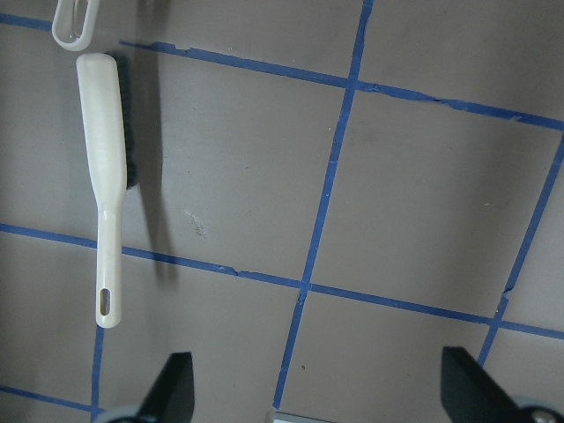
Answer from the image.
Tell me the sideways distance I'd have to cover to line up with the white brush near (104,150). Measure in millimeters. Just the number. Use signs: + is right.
-191
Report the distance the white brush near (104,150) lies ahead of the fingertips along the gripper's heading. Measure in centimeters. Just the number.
25.9
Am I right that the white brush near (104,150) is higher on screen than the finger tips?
yes
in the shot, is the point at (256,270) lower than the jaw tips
no
